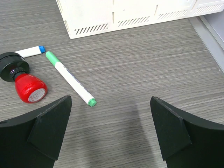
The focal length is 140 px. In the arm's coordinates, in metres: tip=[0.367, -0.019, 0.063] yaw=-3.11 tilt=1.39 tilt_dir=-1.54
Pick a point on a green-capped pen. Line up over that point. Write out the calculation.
Green-capped pen: at (72, 80)
Going straight down, the gripper lands at: (111, 113)
Offset right in the image ≈ -0.059 m
Offset up in the image ≈ 0.048 m
Image right, in the arm's axes = (cos(yaw), sin(yaw)) = (cos(-3.11), sin(-3.11)) = (-1.000, -0.032)
Image up, in the arm's axes = (-sin(yaw), cos(yaw)) = (0.032, -1.000)
Move = offset right × image right + offset up × image up = -0.059 × (-1.000, -0.032) + 0.048 × (0.032, -1.000) = (0.061, -0.046) m
New position = tip + move = (0.367, -0.019) + (0.061, -0.046) = (0.428, -0.065) m
Distance to move = √(0.061² + (-0.046)²) = 0.076 m
Already lined up (within 0.02 m)? 0.076 ≥ 0.02, so no
